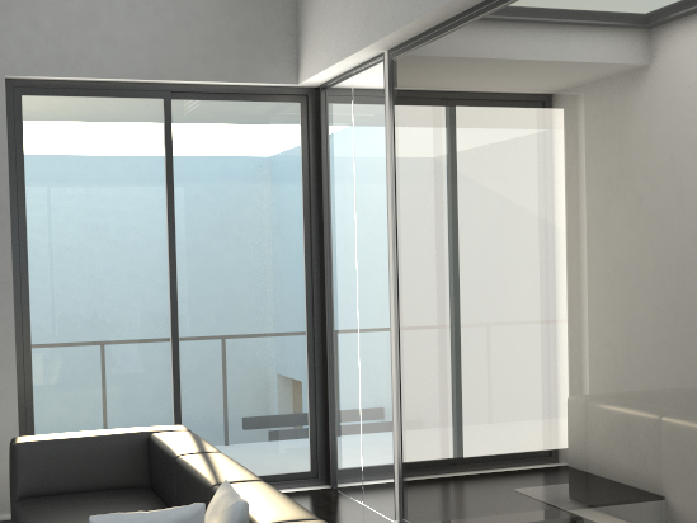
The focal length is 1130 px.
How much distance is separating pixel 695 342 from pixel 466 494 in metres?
2.04

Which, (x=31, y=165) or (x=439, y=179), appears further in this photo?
(x=31, y=165)

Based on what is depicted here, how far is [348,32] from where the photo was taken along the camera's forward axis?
6.53 metres

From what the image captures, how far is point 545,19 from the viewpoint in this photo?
15.4 ft

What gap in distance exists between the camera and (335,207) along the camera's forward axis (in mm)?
7339

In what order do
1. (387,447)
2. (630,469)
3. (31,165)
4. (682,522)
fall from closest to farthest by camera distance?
(682,522) → (630,469) → (387,447) → (31,165)

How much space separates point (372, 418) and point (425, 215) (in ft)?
4.91

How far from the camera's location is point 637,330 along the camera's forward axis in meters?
4.09

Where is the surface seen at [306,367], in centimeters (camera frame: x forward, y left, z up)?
(763, 28, -72)

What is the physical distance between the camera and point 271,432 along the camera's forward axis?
7.54 m

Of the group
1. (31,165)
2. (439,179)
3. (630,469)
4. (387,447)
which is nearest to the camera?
(630,469)

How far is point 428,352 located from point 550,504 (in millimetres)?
1391

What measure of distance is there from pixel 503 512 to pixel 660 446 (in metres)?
1.33

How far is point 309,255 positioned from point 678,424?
408 cm

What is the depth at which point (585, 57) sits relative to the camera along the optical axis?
4.39 metres

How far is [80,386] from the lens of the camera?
23.3 ft

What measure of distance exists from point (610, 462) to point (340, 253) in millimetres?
3276

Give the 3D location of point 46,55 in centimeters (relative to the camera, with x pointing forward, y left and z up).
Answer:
(697, 185, 126)

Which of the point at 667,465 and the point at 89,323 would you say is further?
the point at 89,323

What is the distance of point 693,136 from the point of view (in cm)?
376

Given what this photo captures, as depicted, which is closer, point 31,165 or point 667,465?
point 667,465

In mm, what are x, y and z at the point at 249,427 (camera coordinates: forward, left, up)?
(7495, 662, -1109)

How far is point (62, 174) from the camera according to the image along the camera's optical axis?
23.3ft
